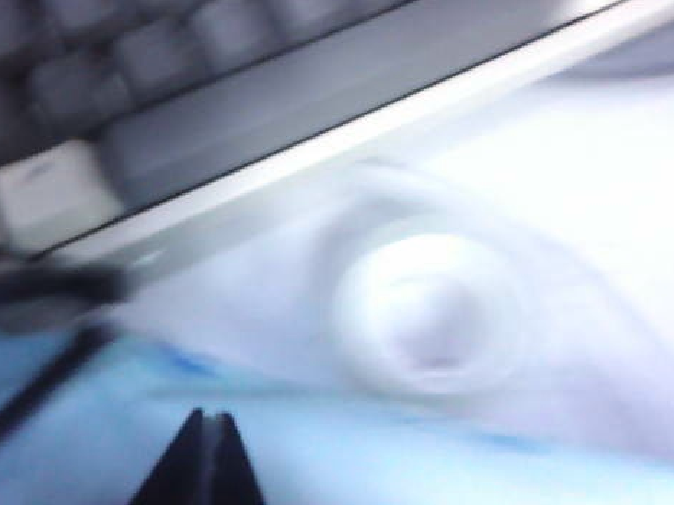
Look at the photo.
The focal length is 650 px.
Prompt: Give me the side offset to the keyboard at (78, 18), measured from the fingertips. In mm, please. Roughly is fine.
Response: 35 to the left

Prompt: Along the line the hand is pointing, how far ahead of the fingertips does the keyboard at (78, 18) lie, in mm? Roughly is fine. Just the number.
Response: 79

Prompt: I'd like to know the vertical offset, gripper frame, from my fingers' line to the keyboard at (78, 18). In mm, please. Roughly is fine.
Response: 36 up

